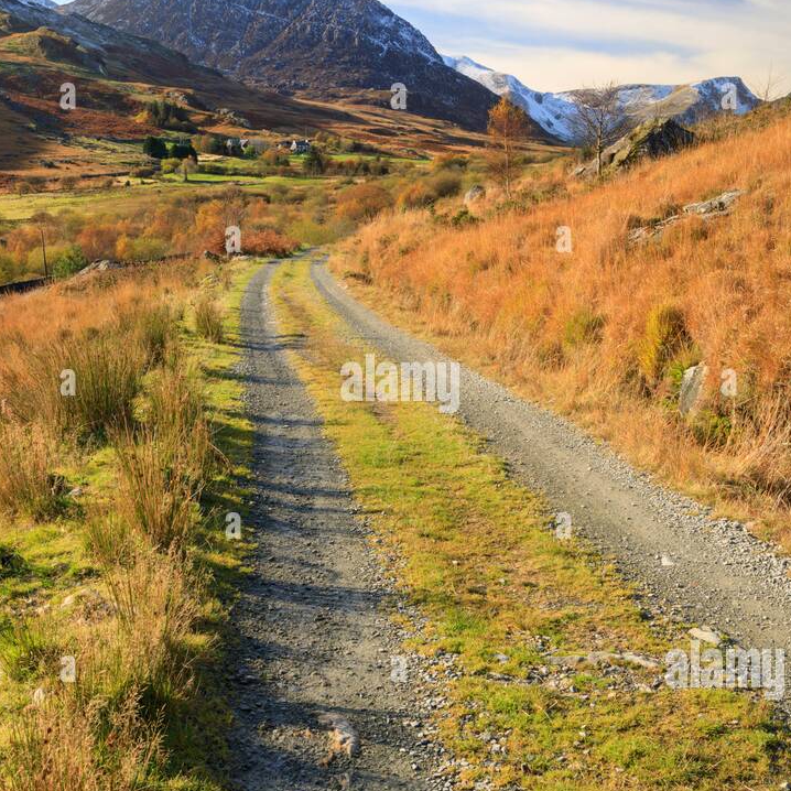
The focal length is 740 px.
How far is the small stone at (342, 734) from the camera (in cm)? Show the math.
Edges: (331, 713), (331, 761)
Actual span: about 29.5 cm
Span in the image = 761 - 713 = 48 px
Depth = focal length * actual span / span in the image = 740 * 29.5 / 48 = 454.8 cm
